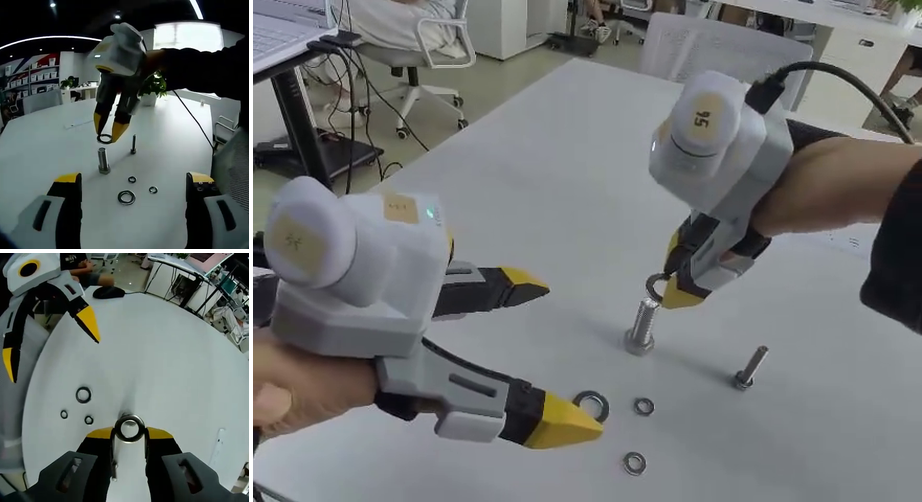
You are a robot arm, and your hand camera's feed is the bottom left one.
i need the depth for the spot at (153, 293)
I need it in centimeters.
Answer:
About 118 centimeters.
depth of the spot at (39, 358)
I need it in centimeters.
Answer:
Approximately 22 centimeters.
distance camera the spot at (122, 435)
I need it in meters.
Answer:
Roughly 0.12 meters from the viewpoint.
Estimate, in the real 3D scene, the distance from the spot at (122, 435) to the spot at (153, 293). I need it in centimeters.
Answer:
Roughly 169 centimeters.
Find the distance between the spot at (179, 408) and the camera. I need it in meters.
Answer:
0.23 meters from the camera.
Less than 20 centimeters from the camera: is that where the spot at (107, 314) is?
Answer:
Nope
